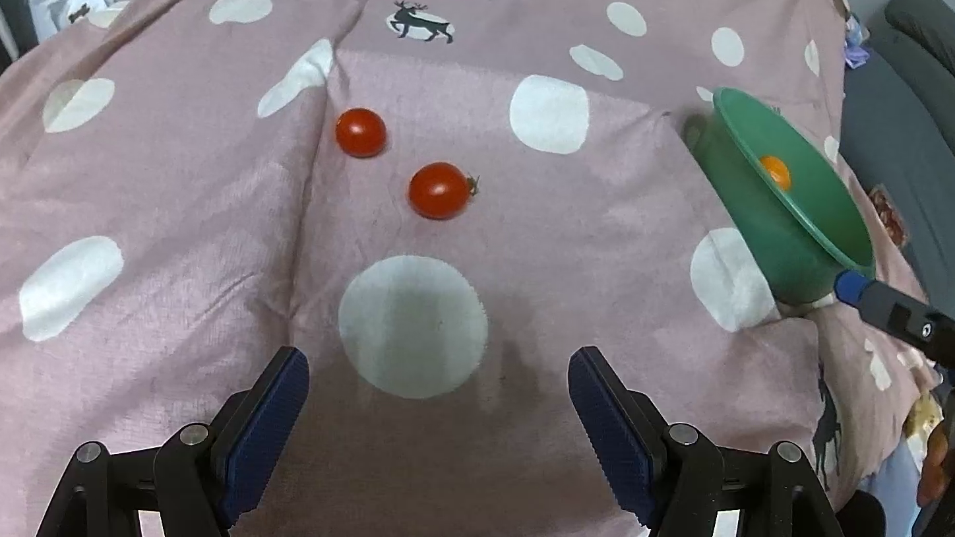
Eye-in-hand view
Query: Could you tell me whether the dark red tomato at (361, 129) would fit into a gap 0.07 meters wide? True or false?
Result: true
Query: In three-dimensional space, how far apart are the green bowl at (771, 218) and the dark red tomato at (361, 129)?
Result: Just about 0.266 meters.
